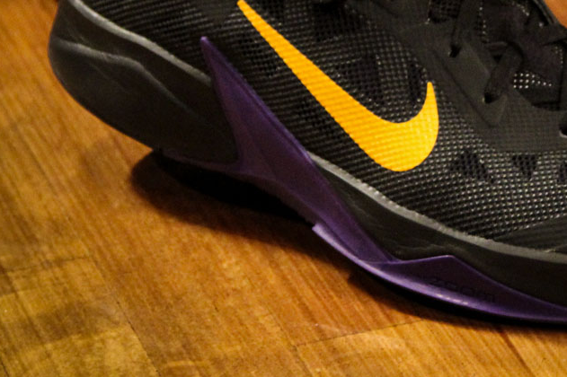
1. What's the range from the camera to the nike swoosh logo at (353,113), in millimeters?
The nike swoosh logo at (353,113) is at a depth of 752 mm.
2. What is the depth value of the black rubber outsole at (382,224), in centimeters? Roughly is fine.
The black rubber outsole at (382,224) is at a depth of 75 cm.
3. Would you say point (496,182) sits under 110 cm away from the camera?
yes
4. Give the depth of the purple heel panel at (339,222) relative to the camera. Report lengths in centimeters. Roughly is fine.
In camera coordinates, the purple heel panel at (339,222) has a depth of 76 cm.
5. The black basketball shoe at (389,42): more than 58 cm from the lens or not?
yes
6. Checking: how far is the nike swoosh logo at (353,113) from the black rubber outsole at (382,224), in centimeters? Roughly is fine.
The distance of the nike swoosh logo at (353,113) from the black rubber outsole at (382,224) is about 5 cm.
